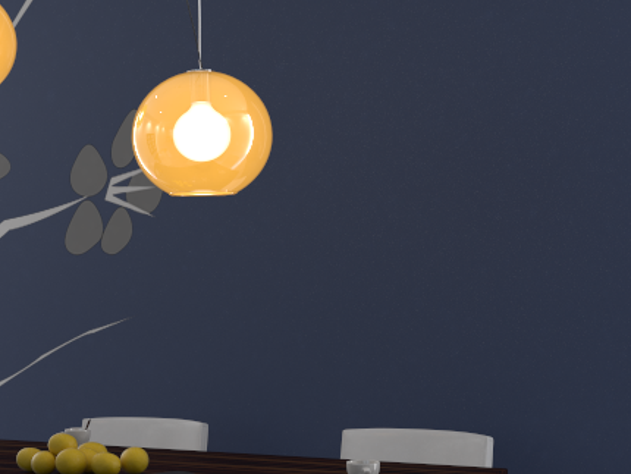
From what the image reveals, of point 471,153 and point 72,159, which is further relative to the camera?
point 72,159

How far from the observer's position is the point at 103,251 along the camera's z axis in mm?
5300

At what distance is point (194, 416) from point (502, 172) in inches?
60.3

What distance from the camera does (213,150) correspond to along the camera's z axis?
3.17m

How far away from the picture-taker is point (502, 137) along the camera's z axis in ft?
15.0

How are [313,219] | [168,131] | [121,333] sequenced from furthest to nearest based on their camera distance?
[121,333] > [313,219] > [168,131]

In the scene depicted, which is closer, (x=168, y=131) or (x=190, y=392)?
(x=168, y=131)

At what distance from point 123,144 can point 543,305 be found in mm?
1823

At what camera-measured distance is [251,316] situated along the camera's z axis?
4993 millimetres

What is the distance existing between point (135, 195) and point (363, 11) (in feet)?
3.84

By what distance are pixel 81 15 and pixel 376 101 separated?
138cm

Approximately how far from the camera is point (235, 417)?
16.4 ft

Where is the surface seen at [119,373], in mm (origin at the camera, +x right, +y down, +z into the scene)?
(-799, 556, 5255)

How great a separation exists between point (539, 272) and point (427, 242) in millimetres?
411

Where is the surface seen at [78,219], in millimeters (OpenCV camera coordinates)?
(-981, -76, 5355)

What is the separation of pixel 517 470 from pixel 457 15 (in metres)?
1.59

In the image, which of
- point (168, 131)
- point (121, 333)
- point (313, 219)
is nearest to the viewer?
point (168, 131)

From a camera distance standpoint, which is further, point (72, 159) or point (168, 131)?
point (72, 159)

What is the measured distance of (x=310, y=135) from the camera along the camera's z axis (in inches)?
193

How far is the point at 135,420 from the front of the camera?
477 cm

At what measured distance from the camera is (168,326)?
5154 millimetres

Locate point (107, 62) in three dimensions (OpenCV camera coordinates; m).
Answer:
(-0.84, -0.71, 5.30)

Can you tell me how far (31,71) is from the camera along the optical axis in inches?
216
